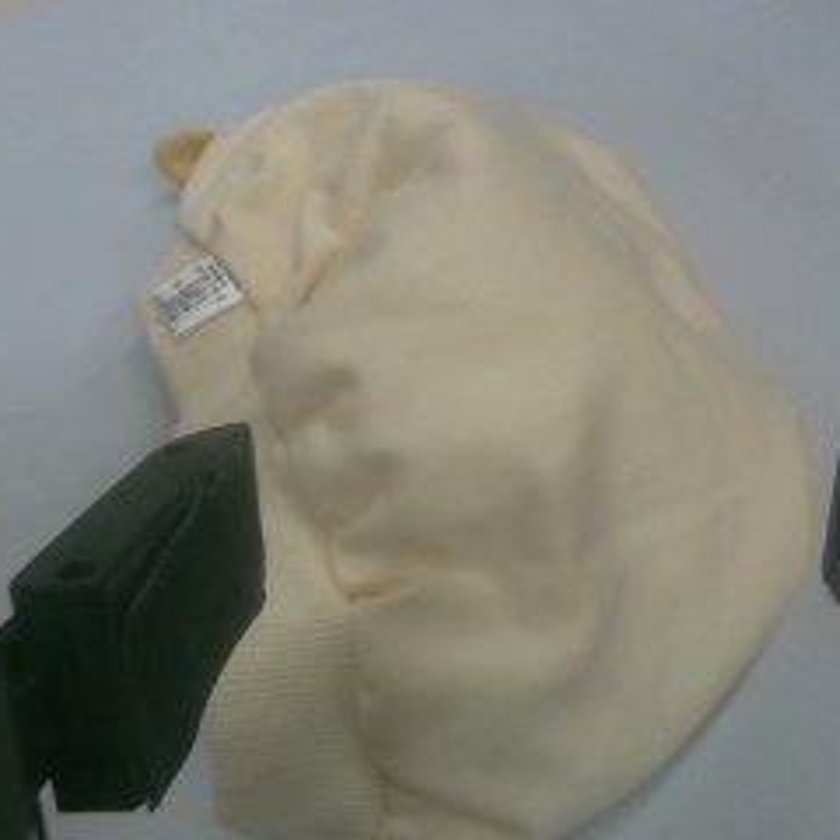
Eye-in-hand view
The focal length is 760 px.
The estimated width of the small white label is 2.0 cm.
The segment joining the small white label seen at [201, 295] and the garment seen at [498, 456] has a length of 10.4 cm.
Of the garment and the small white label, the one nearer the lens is the garment.
